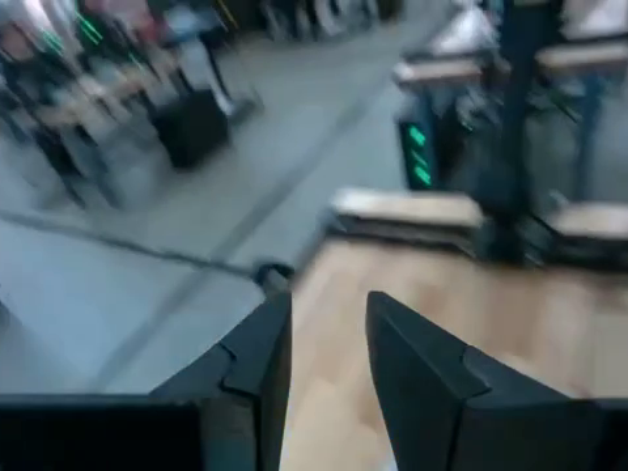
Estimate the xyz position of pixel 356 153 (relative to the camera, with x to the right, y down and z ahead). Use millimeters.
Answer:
(319, -622, 3250)

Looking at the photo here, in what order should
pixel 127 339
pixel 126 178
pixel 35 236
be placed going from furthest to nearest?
pixel 126 178, pixel 35 236, pixel 127 339

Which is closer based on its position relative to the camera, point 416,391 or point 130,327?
point 416,391

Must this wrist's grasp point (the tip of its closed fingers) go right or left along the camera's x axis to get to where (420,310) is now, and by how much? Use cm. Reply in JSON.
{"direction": "right", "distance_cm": 17.4}

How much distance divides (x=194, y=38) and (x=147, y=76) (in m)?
0.836

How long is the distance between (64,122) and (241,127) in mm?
1754

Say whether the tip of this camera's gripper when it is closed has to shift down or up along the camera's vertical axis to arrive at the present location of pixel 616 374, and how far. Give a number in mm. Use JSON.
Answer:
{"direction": "down", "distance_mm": 161}

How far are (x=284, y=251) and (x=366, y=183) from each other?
787mm

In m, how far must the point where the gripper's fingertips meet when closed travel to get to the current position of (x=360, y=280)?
0.718

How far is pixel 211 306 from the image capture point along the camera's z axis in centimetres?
225.4

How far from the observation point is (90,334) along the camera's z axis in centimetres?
230.1

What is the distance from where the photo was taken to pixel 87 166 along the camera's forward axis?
3281mm

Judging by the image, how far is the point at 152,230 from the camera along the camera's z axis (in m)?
3.086

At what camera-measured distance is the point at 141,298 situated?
245.7 centimetres

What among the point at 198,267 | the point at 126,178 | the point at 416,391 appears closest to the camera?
the point at 416,391

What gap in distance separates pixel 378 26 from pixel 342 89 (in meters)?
1.702

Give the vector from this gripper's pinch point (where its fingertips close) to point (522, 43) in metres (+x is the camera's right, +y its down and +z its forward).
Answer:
(0.281, -0.284, 0.483)

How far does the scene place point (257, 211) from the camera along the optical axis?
2.946 meters

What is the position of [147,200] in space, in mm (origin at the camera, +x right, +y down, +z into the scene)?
(-1415, -294, 3531)

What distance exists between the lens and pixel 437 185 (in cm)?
207.6

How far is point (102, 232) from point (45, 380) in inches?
56.27

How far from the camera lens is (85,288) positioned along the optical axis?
2.692 metres

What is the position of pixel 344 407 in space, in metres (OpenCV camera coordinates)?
(0.044, 0.250, 0.613)

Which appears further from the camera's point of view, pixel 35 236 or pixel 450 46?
pixel 35 236

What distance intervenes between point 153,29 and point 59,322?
8.755ft

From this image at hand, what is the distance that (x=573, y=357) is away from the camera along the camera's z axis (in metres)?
0.591

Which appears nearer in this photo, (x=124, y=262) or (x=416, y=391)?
(x=416, y=391)
